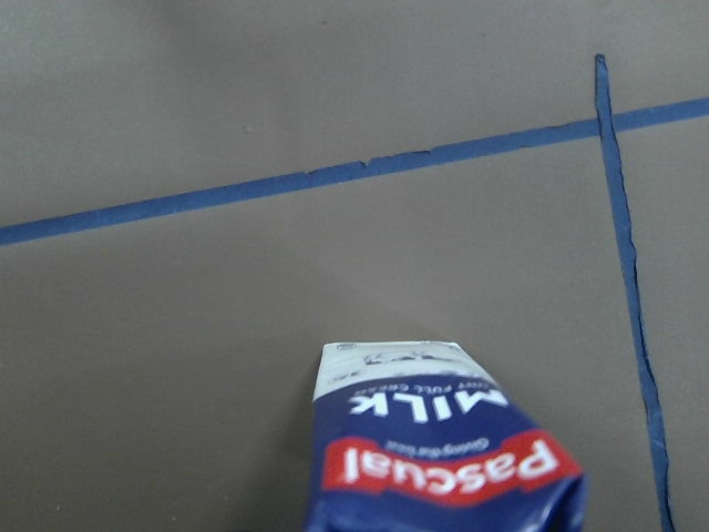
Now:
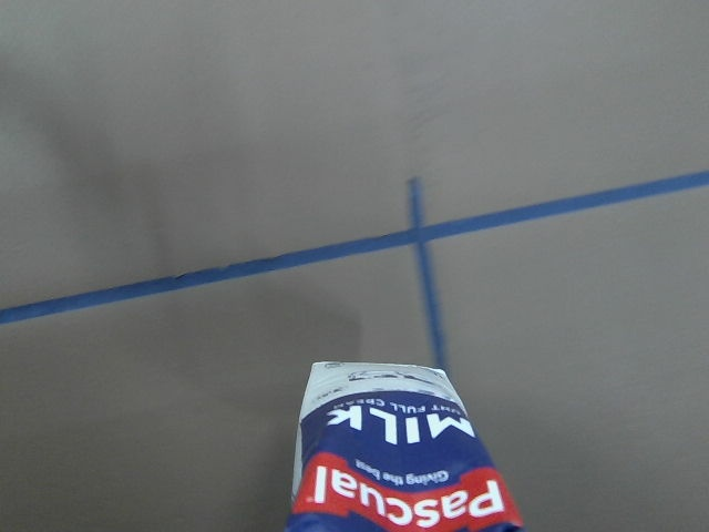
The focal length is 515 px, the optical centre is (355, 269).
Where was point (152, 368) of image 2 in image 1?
[276, 285]
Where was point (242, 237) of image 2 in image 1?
[389, 124]
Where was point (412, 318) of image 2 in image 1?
[597, 227]
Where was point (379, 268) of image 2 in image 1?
[557, 165]
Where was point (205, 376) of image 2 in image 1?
[341, 295]
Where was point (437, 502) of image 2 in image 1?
moved
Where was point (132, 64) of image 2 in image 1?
out of view
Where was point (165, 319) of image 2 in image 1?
[293, 225]
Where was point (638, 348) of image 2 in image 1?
out of view
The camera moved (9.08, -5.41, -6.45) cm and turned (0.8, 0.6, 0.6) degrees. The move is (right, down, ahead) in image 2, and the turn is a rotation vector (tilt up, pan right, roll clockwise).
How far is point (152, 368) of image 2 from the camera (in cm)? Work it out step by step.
Match in image 1: (276, 285)
Lens distortion: small
With the camera's turn undone = (276, 285) rotated by (-0.8, -0.6, -0.6) degrees = (271, 293)
Disparity in x = 271 − 152 = 119 px
Pixels from centre = 271 − 355 = -84 px
Depth = (focal length × move right − pixels from centre × move ahead) / disparity = (515 × 9.08 − (-84) × (-6.45)) / 119 = (4676.2 − 541.8) / 119 = 4134.4 / 119 = 34.7 cm
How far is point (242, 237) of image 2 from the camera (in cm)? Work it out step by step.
Match in image 1: (389, 124)
Lens distortion: small
With the camera's turn undone = (389, 124) rotated by (-0.8, -0.6, -0.6) degrees = (382, 132)
Disparity in x = 382 − 242 = 140 px
Pixels from centre = 382 − 355 = 27 px
Depth = (focal length × move right − pixels from centre × move ahead) / disparity = (515 × 9.08 − 27 × (-6.45)) / 140 = (4676.2 − (-174.15)) / 140 = 4850.35 / 140 = 34.6 cm
